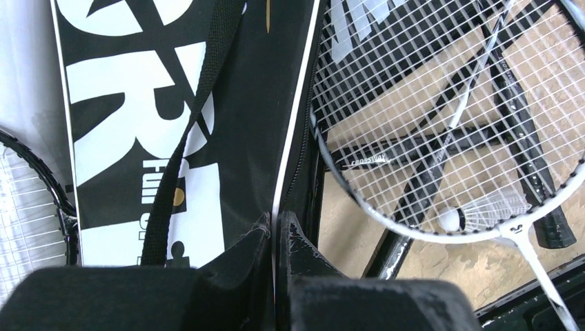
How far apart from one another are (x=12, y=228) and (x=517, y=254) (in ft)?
1.579

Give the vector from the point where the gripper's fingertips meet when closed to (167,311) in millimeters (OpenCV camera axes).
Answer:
(-6, -10, -117)

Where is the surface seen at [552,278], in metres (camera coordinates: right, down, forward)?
(0.310, 0.134, 0.355)

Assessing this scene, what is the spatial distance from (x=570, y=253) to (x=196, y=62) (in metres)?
0.465

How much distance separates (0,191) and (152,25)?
156 millimetres

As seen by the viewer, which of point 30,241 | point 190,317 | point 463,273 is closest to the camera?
point 190,317

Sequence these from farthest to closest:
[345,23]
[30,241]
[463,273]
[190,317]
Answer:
[463,273] → [345,23] → [30,241] → [190,317]

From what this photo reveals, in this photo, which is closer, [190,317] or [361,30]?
[190,317]

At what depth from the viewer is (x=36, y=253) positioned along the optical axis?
0.208 m

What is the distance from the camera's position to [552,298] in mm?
213

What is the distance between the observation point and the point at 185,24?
216 mm

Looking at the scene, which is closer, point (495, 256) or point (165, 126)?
point (165, 126)

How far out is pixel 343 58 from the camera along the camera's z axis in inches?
11.11

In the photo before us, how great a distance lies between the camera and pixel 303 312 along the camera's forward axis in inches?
1.26

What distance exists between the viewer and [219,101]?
0.224 m

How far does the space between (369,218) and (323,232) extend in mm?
52

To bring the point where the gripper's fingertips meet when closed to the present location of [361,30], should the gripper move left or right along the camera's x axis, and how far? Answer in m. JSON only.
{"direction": "right", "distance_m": 0.069}

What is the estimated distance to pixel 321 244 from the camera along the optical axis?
1.007ft

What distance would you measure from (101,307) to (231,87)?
0.672 ft

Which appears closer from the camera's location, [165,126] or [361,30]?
[165,126]

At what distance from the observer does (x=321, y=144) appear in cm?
26.7

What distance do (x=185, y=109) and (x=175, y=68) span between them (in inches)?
1.20

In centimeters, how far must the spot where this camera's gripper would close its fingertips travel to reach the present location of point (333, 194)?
16.4

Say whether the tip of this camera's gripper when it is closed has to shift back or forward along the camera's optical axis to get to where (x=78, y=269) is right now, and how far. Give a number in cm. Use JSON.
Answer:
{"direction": "back", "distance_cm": 11.4}

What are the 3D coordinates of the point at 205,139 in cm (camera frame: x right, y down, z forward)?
(-7.0, -2.2, 22.6)

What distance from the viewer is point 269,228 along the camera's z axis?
0.120m

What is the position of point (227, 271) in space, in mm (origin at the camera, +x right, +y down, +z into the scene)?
(-18, 27, 78)
